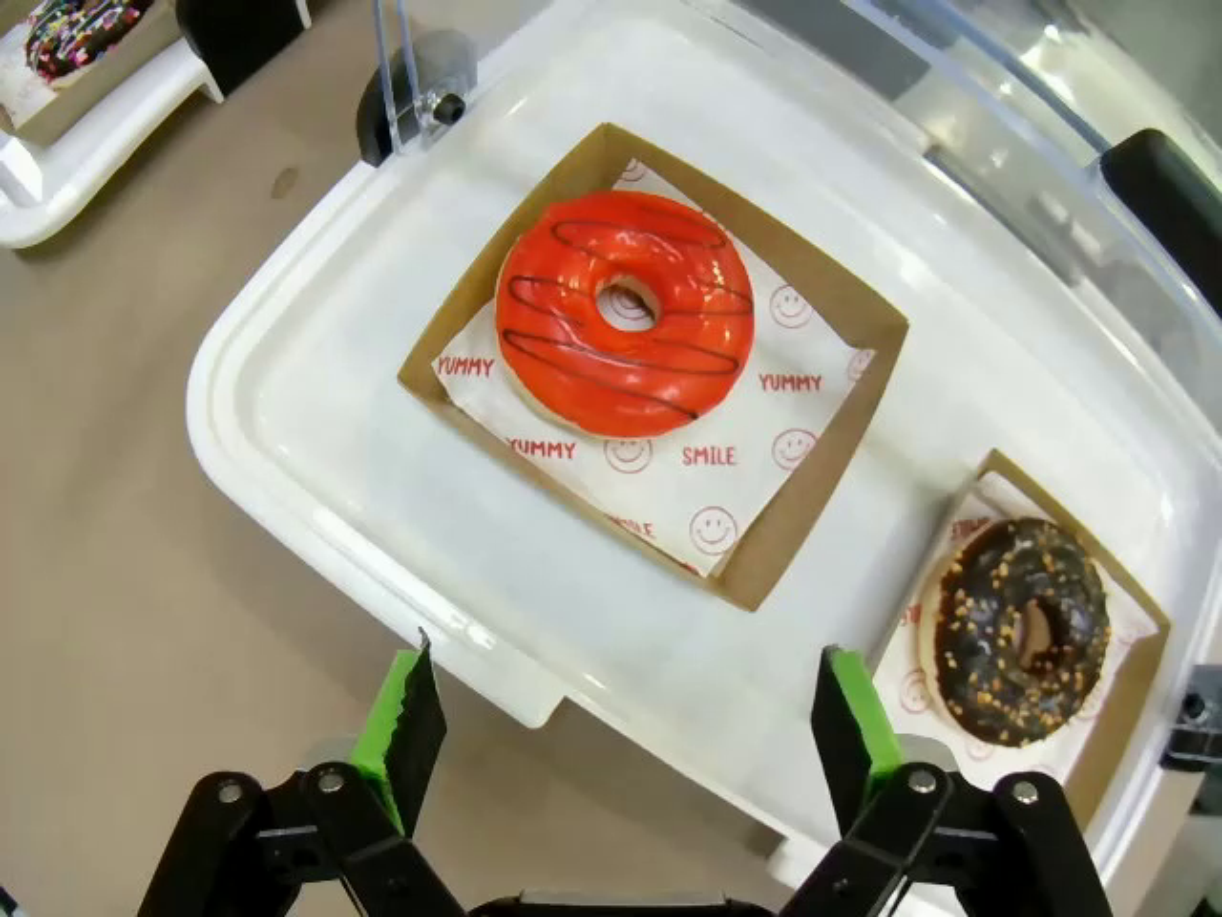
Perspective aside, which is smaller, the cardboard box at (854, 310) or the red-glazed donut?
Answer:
the red-glazed donut
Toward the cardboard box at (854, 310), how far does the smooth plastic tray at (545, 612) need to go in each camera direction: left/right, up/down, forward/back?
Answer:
right by 11.9 cm, up by 11.4 cm and forward by 1.3 cm
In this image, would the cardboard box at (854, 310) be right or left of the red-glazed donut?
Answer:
right
